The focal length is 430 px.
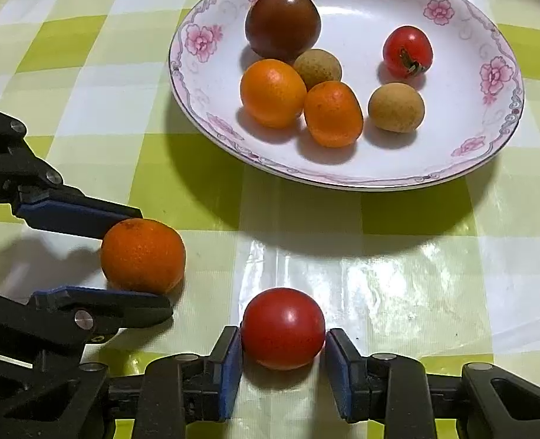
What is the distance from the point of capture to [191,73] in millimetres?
207

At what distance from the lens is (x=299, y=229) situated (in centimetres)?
19.1

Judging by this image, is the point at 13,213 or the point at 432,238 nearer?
the point at 13,213

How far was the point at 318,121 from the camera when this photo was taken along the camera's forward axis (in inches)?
7.38

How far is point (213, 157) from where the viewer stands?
212 millimetres

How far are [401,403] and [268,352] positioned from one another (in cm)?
6.5

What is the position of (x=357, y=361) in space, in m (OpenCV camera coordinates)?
(0.023, 0.037, 0.109)

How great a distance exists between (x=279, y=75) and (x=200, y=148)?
0.054m

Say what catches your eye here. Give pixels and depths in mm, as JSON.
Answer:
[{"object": "red tomato", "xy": [283, 327], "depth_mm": 135}]

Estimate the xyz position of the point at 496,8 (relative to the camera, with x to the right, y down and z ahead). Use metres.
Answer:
(0.162, -0.155, 0.260)

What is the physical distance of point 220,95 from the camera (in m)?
0.216

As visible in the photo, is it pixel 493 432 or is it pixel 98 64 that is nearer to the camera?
pixel 493 432

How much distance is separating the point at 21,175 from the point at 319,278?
0.407 feet

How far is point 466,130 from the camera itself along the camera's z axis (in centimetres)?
19.6

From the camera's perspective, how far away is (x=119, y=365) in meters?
0.163

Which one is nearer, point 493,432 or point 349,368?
point 493,432

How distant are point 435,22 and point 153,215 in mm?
197

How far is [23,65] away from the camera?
251 millimetres
